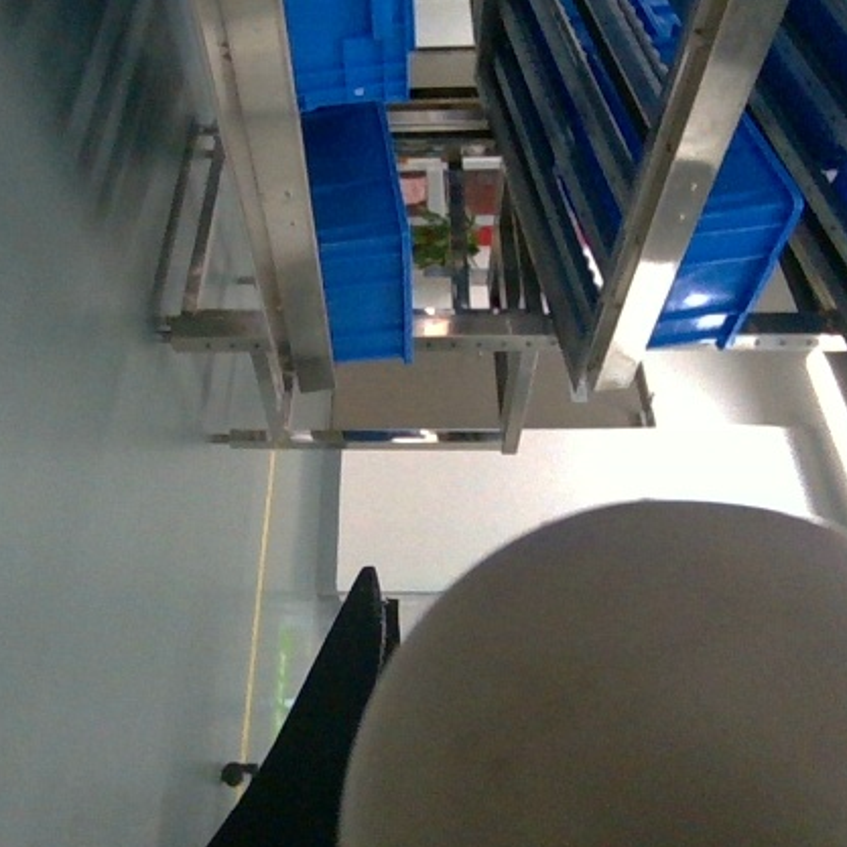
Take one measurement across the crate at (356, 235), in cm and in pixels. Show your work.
Real size: about 14.1 cm
Edge pixels: (317, 241), (409, 228)
Size in pixels = sqrt((409 - 317)^2 + (241 - 228)^2) = 93 px
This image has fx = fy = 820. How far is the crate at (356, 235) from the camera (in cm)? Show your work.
Distance from the camera = focal length * real size / size in pixels = 820 * 14.1 / 93 = 124.3 cm
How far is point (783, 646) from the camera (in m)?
0.084
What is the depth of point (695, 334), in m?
1.418
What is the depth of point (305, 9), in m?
0.966
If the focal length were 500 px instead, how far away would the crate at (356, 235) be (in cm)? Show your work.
Distance from the camera = focal length * real size / size in pixels = 500 * 14.1 / 93 = 75.8 cm
